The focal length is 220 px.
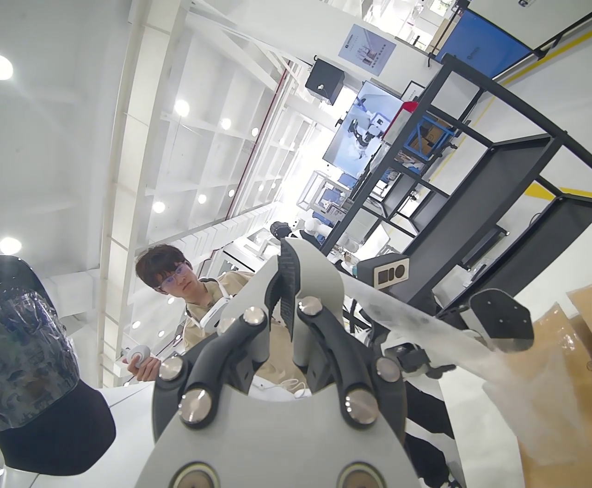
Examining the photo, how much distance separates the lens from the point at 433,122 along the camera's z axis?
123.81 inches

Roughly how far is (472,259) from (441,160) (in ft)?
7.836

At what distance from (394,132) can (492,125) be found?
2.844 metres

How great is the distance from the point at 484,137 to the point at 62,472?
1342 millimetres

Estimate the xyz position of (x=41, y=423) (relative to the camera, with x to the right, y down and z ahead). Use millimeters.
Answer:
(-299, 209, 258)

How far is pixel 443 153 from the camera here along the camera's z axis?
320.7cm

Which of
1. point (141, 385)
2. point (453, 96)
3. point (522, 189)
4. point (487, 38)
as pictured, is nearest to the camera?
point (141, 385)

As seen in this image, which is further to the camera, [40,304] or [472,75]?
[472,75]

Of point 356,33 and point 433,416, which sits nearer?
point 433,416

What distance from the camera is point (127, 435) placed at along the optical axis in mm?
307

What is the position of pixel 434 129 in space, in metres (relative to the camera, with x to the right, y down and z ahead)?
(2.285, -1.862, 3.185)

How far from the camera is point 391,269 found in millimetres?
285

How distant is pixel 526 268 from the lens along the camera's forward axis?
30.95 inches

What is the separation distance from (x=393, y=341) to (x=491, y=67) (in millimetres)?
4367

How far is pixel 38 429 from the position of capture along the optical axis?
25.5cm

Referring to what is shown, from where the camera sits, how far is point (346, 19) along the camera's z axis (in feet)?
9.595

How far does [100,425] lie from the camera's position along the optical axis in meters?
0.301
